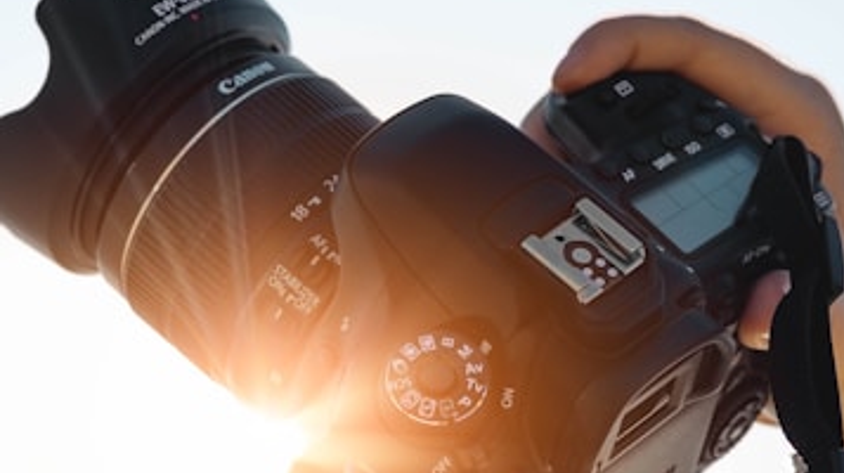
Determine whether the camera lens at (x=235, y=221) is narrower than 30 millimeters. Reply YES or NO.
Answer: NO.
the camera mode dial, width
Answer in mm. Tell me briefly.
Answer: 20 millimeters or so.
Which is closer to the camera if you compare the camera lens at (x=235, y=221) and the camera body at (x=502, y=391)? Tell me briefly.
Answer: Should be the camera body.
